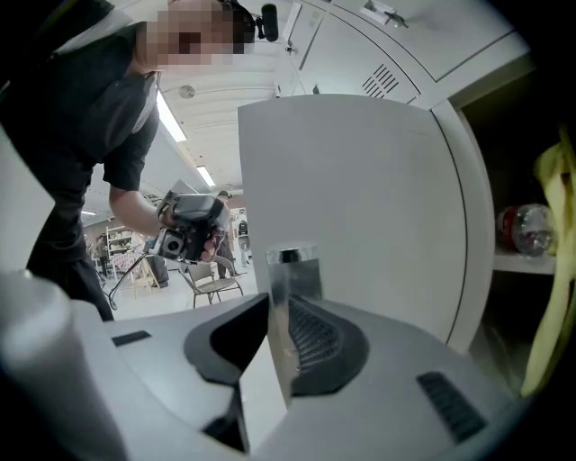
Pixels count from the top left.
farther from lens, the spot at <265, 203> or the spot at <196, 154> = The spot at <196, 154>.
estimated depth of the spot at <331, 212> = 11 centimetres.
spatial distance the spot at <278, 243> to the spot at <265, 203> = 4 centimetres.
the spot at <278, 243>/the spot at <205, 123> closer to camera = The spot at <278, 243>.
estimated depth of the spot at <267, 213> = 12 centimetres.
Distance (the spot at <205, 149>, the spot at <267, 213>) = 358 centimetres.
